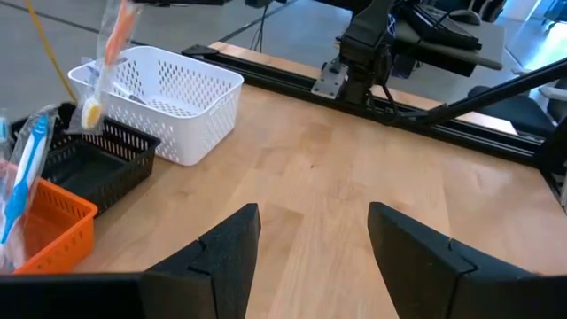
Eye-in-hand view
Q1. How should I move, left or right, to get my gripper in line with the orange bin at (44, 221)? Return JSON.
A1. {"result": "left"}

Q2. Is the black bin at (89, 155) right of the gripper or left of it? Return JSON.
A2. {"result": "left"}

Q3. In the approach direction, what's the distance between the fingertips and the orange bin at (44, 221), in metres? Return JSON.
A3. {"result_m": 0.152}

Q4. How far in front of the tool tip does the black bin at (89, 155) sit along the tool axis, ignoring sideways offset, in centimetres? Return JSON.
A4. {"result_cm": 26.1}

